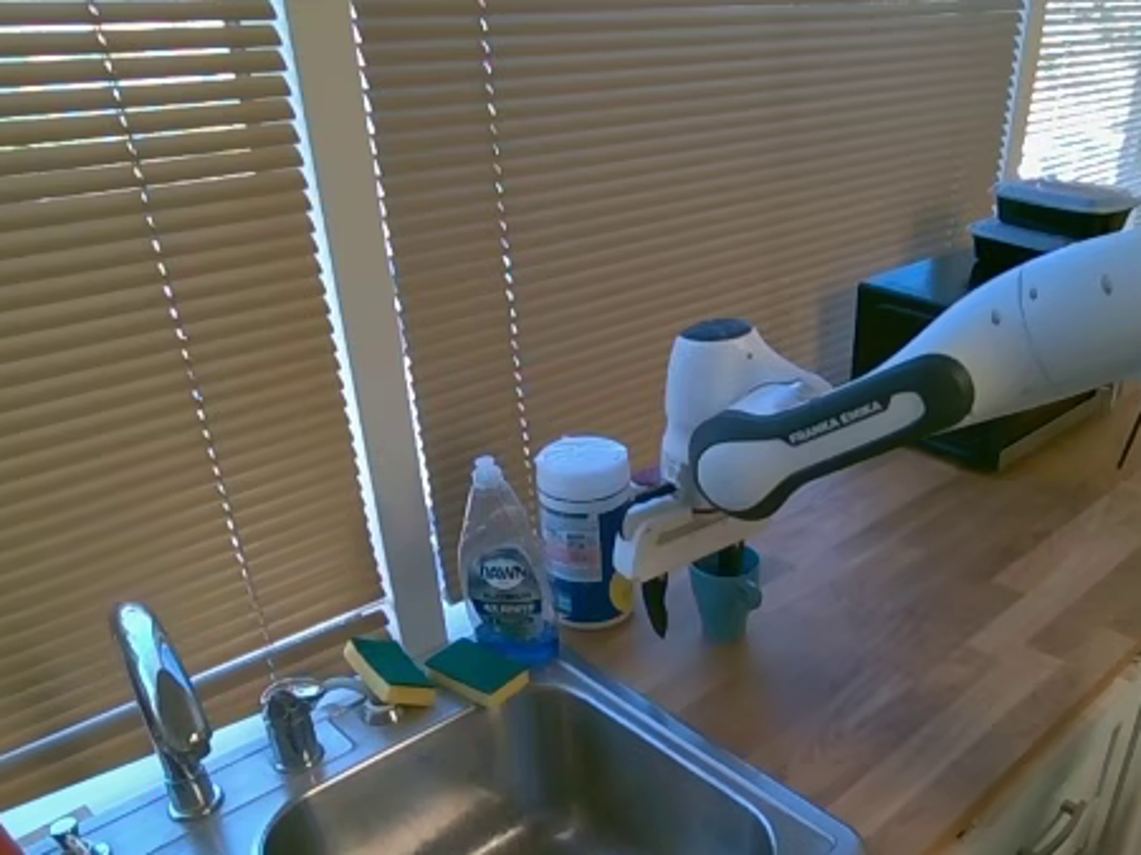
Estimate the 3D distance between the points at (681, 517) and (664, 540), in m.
0.029
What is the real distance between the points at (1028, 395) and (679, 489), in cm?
35.8
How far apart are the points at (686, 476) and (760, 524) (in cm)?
15.0
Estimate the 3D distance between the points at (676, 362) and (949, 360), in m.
0.279
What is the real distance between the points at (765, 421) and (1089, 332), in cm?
25.6
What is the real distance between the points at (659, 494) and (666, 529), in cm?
4.0
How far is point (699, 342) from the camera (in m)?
0.931
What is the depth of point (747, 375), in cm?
94.0
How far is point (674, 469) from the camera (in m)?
1.006
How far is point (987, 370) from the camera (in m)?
0.770
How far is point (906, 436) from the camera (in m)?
0.796
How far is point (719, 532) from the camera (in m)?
1.079
